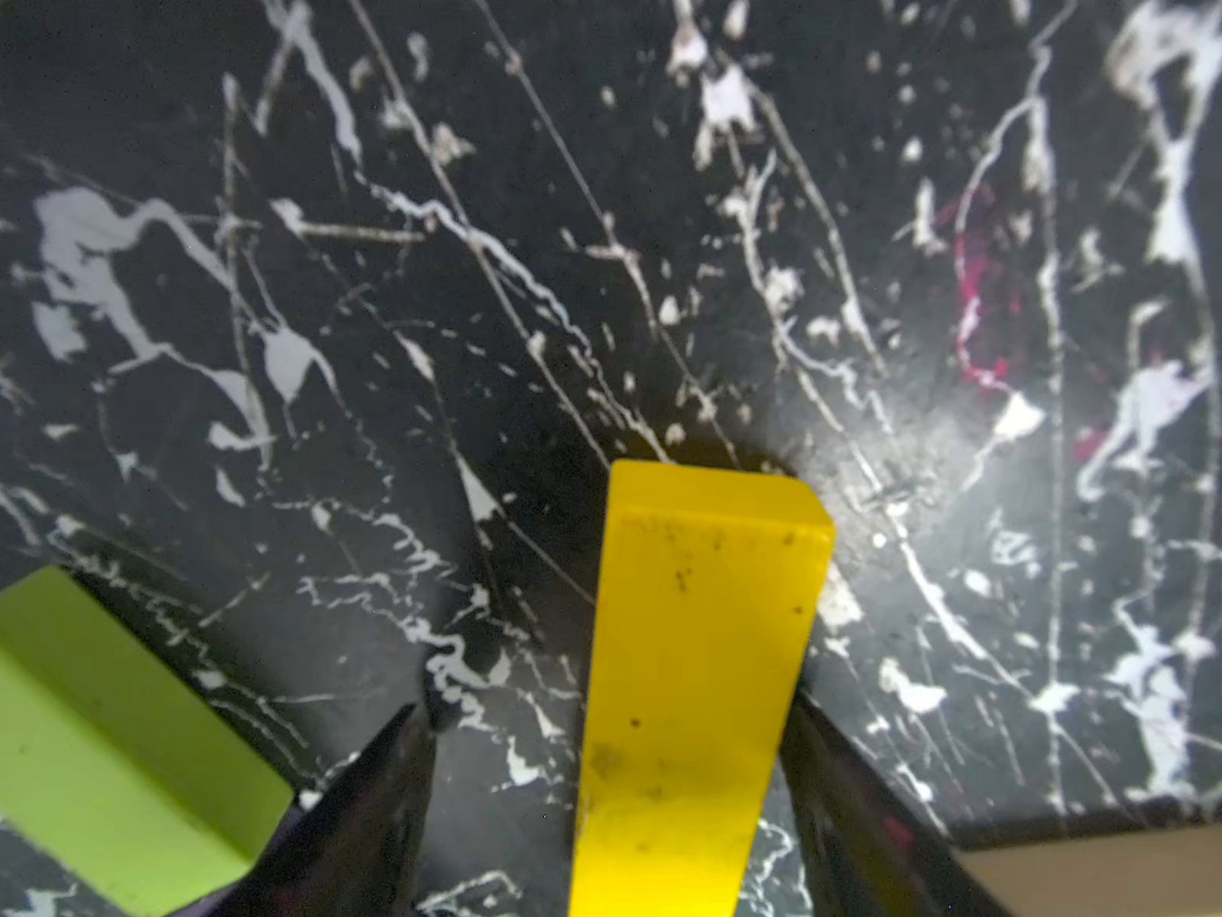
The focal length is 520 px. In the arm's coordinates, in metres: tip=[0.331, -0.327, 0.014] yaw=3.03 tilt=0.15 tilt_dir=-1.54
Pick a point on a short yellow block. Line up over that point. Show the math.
Short yellow block: at (695, 674)
Going straight down, the gripper lands at: (618, 737)
Gap right in the picture ≈ 0.012 m
Gap up in the picture ≈ 0.026 m
Picture right, in the arm's axes = (cos(yaw), sin(yaw)) = (cos(3.03), sin(3.03)) = (-0.994, 0.111)
Picture up, in the arm's axes = (-sin(yaw), cos(yaw)) = (-0.111, -0.994)
Move = gap right · picture right + gap up · picture up = 0.012 · (-0.994, 0.111) + 0.026 · (-0.111, -0.994) = (-0.015, -0.025) m
Goal = tip + move = (0.331, -0.327) + (-0.015, -0.025) = (0.316, -0.352) m
Length of the move = √((-0.015)² + (-0.025)²) = 0.029 m
Already lined up (within 0.02 m)? 0.029 ≥ 0.02, so no
